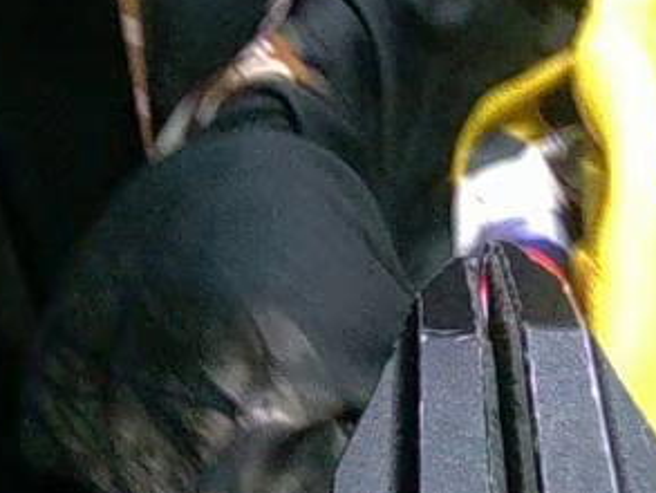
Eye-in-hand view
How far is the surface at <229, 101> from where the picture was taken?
From the lens, the surface at <229, 101> is about 23.1 centimeters away.

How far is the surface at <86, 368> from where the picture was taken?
From the lens, the surface at <86, 368> is about 19.9 centimeters away.

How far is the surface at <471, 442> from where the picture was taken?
From the lens, the surface at <471, 442> is about 7.8 centimeters away.

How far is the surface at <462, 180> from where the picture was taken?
From the lens, the surface at <462, 180> is about 23.6 centimeters away.

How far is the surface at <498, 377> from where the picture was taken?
From the lens, the surface at <498, 377> is about 8.8 centimeters away.

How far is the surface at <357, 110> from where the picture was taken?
From the lens, the surface at <357, 110> is about 24.1 centimeters away.

